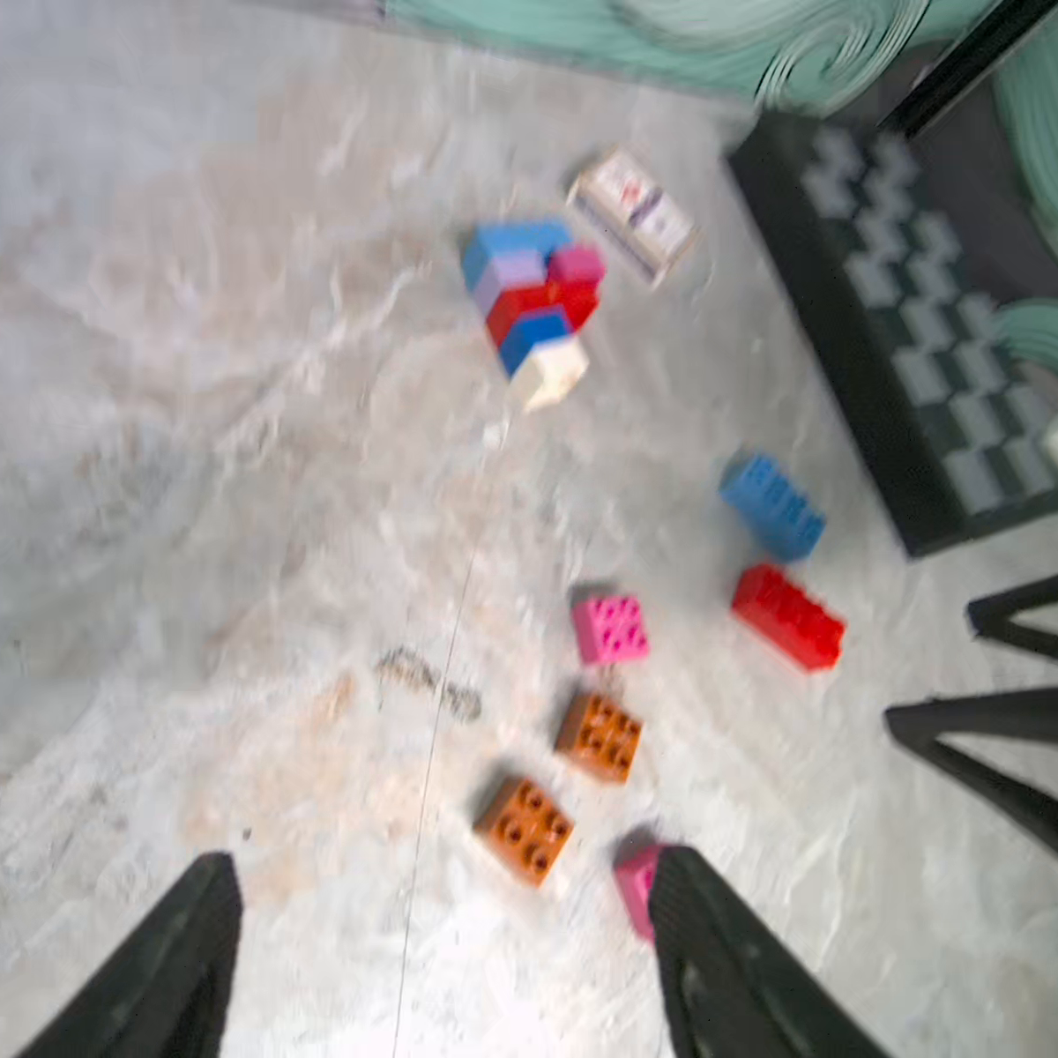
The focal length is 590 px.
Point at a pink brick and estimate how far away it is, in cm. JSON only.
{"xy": [609, 619], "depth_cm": 31.2}
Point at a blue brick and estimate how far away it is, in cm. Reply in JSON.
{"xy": [756, 490], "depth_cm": 37.9}
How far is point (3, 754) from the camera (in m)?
0.230
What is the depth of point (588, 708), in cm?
29.5
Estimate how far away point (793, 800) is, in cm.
33.6
